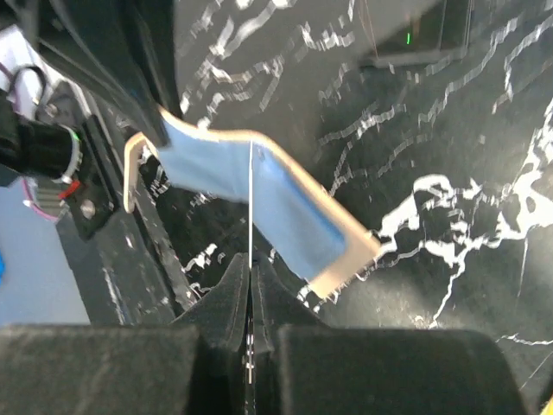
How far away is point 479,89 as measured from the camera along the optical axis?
25.3cm

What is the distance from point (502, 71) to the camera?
0.815 feet

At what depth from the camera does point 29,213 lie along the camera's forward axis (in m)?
0.50

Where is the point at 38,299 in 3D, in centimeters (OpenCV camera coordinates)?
(-31.3, 12.1, 47.0)

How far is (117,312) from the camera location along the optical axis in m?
0.39

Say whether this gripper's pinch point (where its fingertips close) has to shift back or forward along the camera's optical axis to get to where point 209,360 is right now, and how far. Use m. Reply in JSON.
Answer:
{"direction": "back", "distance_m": 0.107}

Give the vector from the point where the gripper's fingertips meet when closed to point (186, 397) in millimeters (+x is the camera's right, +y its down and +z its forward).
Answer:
(2, -3, -114)

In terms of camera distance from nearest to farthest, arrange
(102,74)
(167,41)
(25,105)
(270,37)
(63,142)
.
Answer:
(167,41)
(102,74)
(270,37)
(63,142)
(25,105)

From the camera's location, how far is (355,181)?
286mm

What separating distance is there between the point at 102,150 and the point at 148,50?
0.33 meters

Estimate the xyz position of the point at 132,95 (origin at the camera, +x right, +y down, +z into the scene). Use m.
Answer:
(-0.069, -0.053, 0.175)

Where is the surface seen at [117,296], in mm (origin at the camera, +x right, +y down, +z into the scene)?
(-173, 98, 398)

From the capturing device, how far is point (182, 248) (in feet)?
1.18

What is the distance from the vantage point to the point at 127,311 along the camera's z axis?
38.9 cm

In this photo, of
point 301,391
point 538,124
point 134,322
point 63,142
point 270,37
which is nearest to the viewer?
point 301,391

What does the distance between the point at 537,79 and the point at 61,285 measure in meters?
0.51

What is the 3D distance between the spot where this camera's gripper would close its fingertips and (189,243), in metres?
0.22

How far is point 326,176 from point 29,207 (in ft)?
1.44

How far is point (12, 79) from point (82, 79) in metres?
0.52

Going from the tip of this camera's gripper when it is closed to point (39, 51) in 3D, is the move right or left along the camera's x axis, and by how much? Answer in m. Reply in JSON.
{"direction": "left", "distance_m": 0.106}

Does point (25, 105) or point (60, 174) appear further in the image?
point (25, 105)

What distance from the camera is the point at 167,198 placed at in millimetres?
379

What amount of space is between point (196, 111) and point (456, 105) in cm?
23.4

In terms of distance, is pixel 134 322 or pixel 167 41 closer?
pixel 167 41

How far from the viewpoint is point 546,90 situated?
0.774 feet

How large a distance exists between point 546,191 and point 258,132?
21.3 cm
